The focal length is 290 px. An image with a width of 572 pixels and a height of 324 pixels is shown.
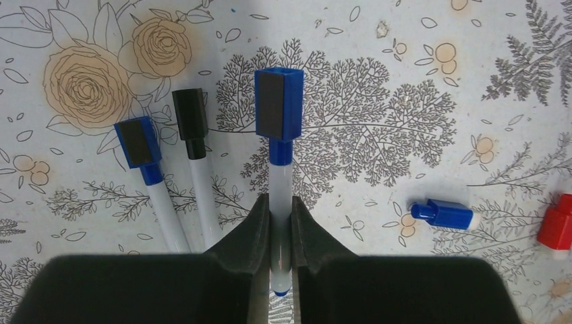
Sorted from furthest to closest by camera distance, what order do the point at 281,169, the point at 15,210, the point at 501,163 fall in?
the point at 501,163, the point at 15,210, the point at 281,169

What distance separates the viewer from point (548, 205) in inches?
7.24

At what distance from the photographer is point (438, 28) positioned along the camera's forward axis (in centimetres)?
14.5

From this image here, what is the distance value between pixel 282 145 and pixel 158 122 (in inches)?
3.00

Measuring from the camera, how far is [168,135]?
0.147 metres

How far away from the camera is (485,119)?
0.162m

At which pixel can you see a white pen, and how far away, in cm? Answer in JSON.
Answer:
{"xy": [281, 178], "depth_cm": 10.8}

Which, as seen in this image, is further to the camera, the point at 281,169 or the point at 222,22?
the point at 222,22

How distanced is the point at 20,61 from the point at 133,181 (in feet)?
0.236

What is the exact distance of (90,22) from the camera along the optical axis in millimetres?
129

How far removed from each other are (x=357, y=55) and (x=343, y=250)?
10.3 cm

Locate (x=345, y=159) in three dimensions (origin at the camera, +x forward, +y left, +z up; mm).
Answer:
(160, -32, 3)

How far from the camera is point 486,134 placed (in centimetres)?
16.5

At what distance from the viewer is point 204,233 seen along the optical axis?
158 mm

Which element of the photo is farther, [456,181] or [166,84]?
[456,181]

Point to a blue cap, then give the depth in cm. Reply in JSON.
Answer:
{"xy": [278, 104], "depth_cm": 9.4}

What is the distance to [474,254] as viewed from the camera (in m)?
0.190

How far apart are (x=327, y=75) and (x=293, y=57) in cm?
2.0

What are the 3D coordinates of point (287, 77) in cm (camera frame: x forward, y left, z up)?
(9.1, 0.0, 2.7)
